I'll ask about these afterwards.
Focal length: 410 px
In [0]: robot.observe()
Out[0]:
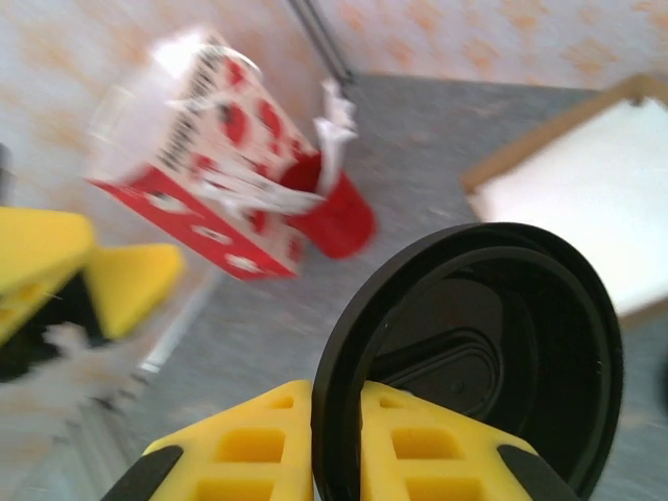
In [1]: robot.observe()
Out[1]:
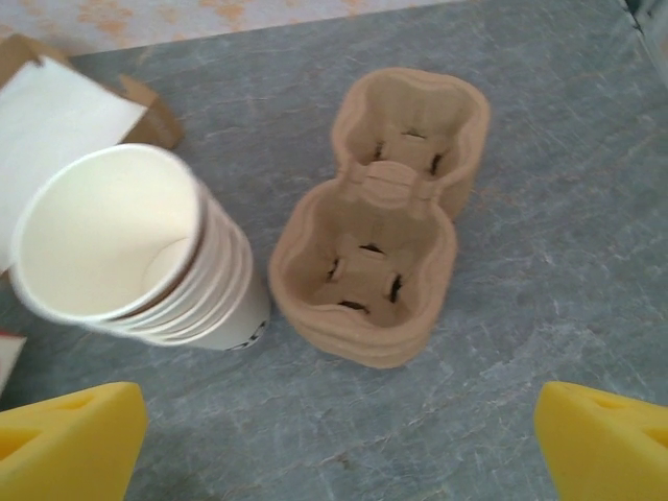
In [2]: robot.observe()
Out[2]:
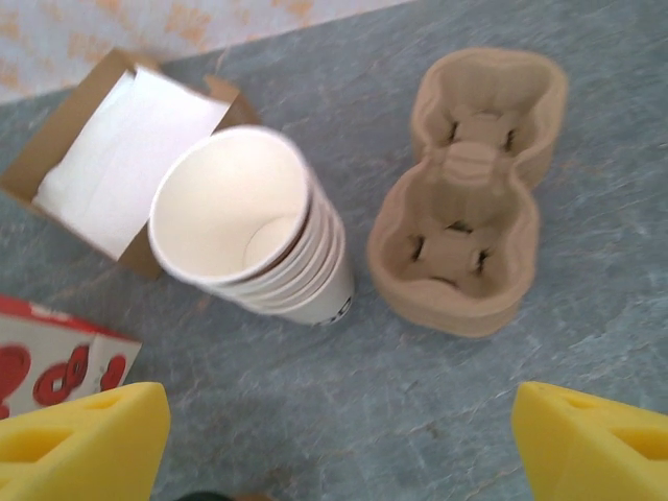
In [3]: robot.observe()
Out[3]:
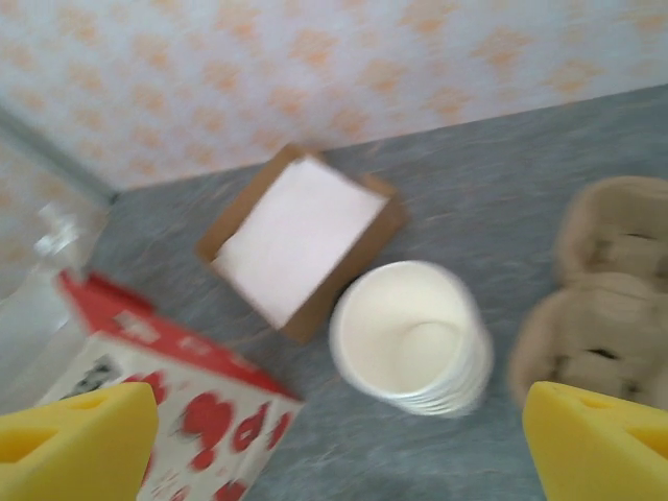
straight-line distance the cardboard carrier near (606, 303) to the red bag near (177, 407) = 13 inches
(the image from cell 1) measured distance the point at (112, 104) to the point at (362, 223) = 13 inches
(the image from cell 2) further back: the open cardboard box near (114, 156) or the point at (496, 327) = the open cardboard box near (114, 156)
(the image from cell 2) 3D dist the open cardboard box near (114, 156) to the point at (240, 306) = 9 inches
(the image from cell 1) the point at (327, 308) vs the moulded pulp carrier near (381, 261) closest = the point at (327, 308)
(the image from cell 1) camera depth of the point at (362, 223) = 11 inches
